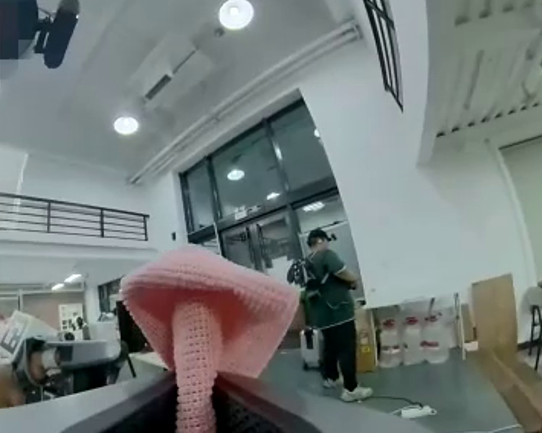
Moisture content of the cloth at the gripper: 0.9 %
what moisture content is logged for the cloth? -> The cloth's logged moisture content is 0.9 %.
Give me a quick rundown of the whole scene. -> The view is tilted, looking into a high-ceilinged room with white walls, round ceiling lights and tall dark-framed windows. A pink cloth is up close at the gripper, and a person in a green top and dark trousers stands further back. A black balcony railing is on the left, and large clear bottles sit by the wall on the right.
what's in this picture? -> A pink cloth hangs at the gripper in a tall indoor room, with a person standing in the background.
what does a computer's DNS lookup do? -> It translates a domain name into an IP address.
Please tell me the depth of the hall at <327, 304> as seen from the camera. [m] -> 2.14
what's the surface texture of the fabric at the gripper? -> Bumpy, waffle-like weave
